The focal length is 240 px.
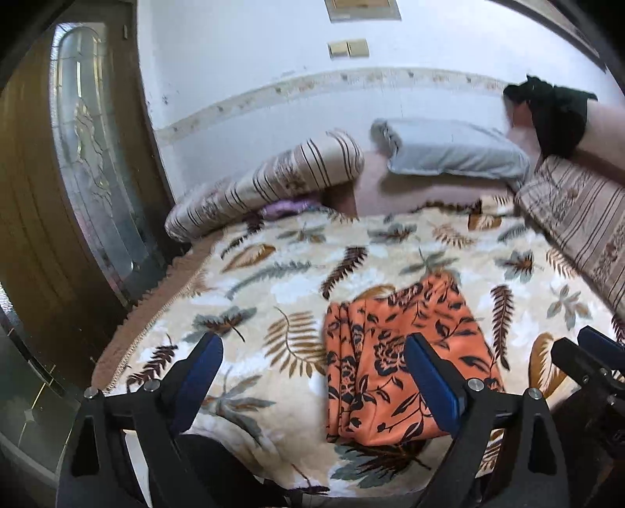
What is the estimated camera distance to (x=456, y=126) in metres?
0.712

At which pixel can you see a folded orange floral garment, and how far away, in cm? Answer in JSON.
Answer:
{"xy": [390, 351], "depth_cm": 29.7}

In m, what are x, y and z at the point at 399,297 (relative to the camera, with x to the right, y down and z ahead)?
(0.152, 0.050, 0.393)

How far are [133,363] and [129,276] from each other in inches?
25.76

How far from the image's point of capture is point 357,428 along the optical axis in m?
0.197

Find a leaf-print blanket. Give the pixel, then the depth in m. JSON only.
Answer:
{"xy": [296, 269], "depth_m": 0.599}

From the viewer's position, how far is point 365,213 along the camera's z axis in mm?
804

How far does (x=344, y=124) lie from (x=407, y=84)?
14.32 inches

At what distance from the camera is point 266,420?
0.922 ft

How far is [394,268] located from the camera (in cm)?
54.1

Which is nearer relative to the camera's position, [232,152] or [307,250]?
[307,250]

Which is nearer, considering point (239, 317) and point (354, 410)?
point (354, 410)

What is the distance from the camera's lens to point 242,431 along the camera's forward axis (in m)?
0.261

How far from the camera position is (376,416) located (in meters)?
0.216

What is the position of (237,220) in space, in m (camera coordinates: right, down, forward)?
(-0.271, -0.177, 0.837)

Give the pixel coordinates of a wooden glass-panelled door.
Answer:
(78, 156)

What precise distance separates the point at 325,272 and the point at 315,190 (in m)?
0.318

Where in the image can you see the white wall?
[242,58]

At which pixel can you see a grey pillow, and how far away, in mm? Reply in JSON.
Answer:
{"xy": [453, 150], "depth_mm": 608}

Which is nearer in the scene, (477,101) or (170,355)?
(170,355)

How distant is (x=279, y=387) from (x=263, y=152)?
1.036 metres

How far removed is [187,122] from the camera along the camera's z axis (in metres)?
0.962
